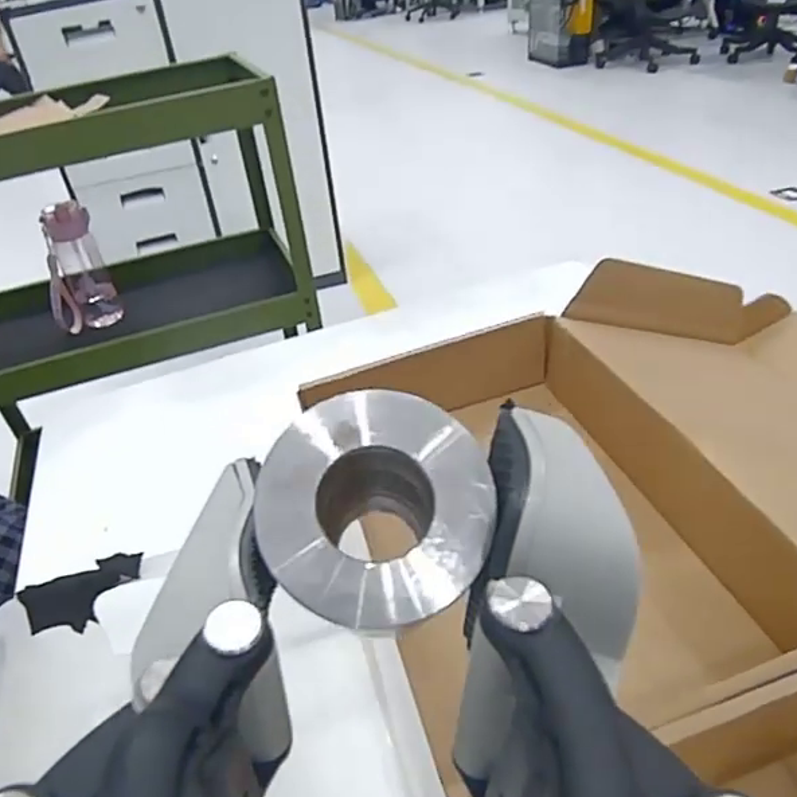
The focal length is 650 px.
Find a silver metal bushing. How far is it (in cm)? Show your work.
Location: (347, 442)
Opposite edges: (310, 611), (440, 409)
Apparent span = sqrt((440 - 310)^2 + (611 - 409)^2) = 240 px
Real span ≈ 4.0 cm
Depth = focal length * real span / apparent span = 650 * 4.0 / 240 = 10.8 cm
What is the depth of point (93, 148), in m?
0.841
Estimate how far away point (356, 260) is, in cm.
220.3
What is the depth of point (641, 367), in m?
0.458
